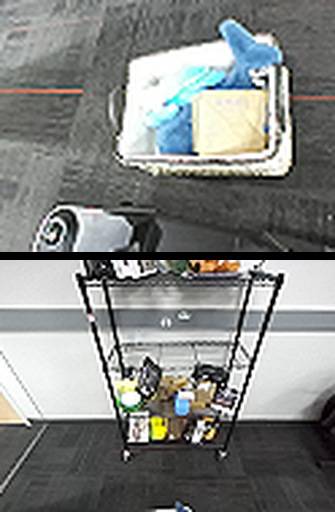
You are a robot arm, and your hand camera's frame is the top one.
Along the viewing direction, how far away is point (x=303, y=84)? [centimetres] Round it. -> 73 cm
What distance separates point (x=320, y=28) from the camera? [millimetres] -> 749 mm
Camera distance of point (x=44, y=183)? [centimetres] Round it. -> 106 cm
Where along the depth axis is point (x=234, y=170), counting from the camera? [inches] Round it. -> 27 in
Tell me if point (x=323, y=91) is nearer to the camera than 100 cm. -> yes
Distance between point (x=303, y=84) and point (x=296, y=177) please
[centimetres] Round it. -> 24 cm
